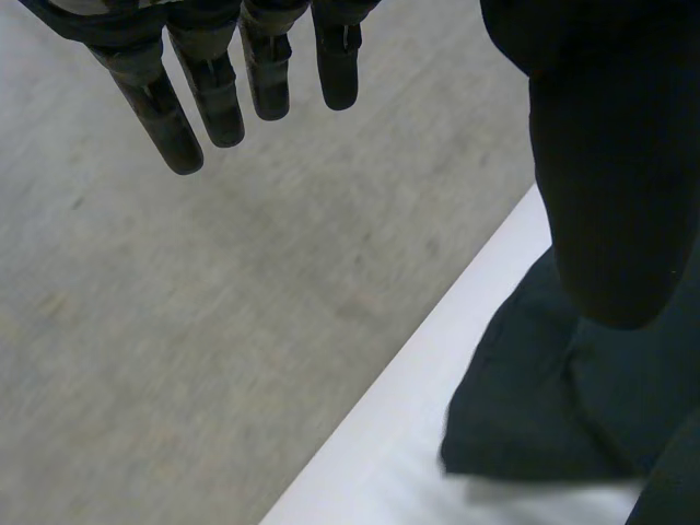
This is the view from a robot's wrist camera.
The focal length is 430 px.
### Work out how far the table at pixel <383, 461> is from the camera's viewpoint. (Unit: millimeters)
approx. 502 mm

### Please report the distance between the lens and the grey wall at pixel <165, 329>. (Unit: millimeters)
approx. 596 mm

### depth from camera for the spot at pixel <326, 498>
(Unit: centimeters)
approx. 52.6 cm

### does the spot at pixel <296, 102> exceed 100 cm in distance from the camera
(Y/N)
N

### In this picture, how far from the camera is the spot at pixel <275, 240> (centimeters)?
approx. 66.4 cm

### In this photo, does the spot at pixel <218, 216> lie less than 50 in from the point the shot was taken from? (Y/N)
Y

